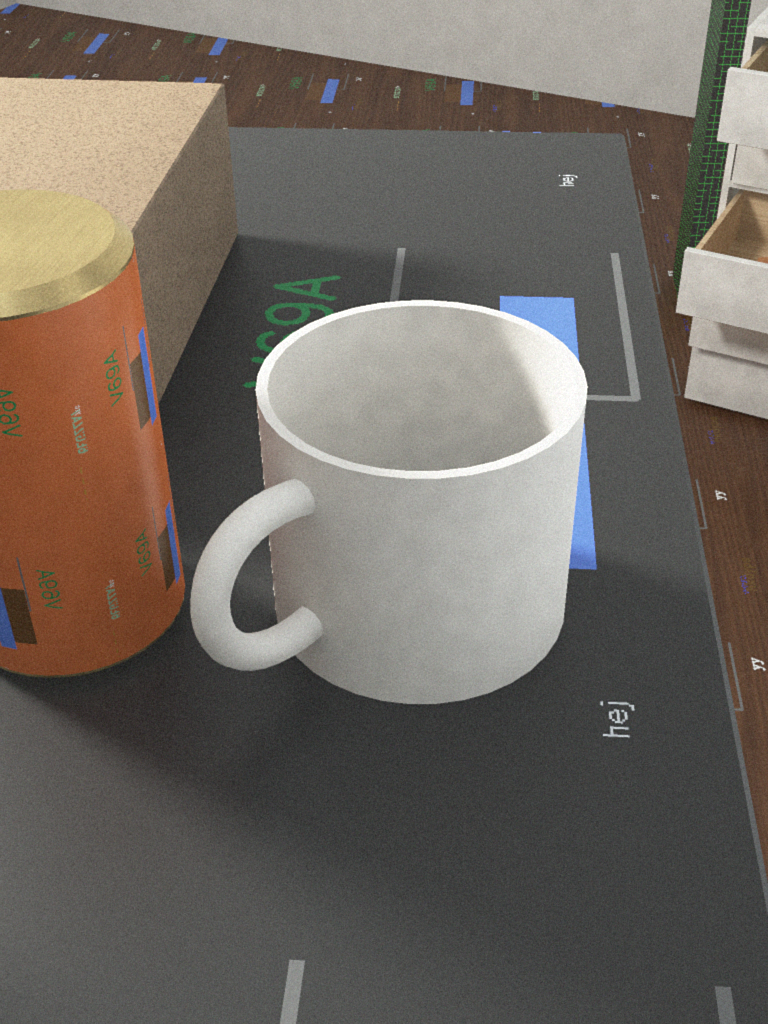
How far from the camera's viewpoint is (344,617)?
335 mm

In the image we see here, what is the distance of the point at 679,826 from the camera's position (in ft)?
1.030

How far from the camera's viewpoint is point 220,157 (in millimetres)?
539

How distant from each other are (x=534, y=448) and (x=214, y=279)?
271mm

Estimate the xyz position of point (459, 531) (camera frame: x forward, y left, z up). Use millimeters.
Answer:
(311, -19, -5)

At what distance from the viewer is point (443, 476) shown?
0.300 metres

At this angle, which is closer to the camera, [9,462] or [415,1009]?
[415,1009]

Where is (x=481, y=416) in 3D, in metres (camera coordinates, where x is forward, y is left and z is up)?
(0.384, -0.030, 0.029)

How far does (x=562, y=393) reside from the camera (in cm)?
34.9

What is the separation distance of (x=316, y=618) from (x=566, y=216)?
1.047ft

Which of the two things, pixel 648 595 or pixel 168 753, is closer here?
pixel 168 753

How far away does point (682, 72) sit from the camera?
2.959 metres

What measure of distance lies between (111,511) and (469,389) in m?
0.117

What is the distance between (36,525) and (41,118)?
0.836ft

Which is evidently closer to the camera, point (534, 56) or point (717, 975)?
point (717, 975)

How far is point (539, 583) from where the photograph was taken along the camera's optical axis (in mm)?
338

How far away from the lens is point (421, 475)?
0.986 ft
